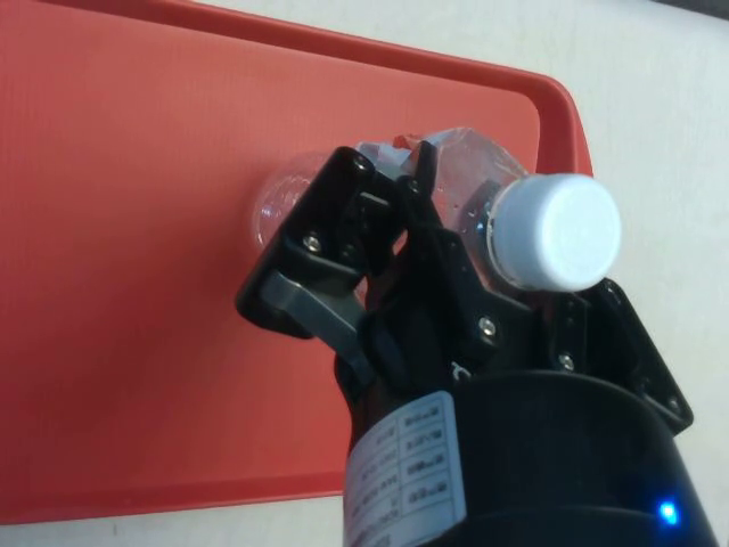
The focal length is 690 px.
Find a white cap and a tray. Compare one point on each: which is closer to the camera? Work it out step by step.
White cap: at (555, 236), depth ≈ 18.4 cm
Tray: at (150, 114), depth ≈ 35.2 cm
Depths: 18.4 < 35.2
Answer: white cap
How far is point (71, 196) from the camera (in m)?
0.34
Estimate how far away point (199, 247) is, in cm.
36.8
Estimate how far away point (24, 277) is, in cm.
33.6
